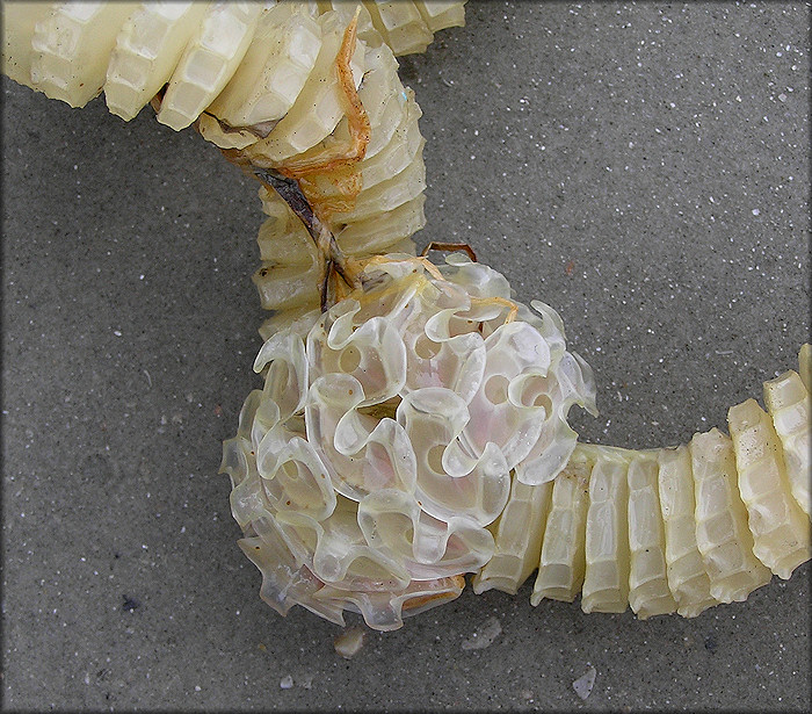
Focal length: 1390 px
Between the orange dried tissue strand at <354, 121> and the spot at pixel <443, 0>, the distance is 5 cm.
Between the spot at pixel <733, 502> and the spot at pixel <325, 240>, the distance is 9 cm.
The image puts the orange dried tissue strand at <354, 121> at a depth of 25 cm.
The camera is separated from the spot at pixel <325, 240> by 26 cm.
Of the spot at pixel <733, 502> and the spot at pixel <189, 473>, the one nearer the lens is the spot at pixel <733, 502>.
The spot at pixel <443, 0> appears at a camera distance of 28 cm.
